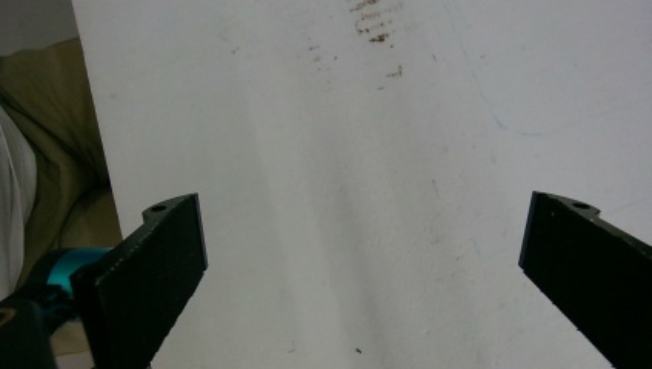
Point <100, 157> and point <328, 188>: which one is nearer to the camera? point <328, 188>
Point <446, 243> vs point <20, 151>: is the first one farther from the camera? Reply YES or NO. NO
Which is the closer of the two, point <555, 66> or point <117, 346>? point <117, 346>
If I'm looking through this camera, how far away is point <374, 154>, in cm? 25.7
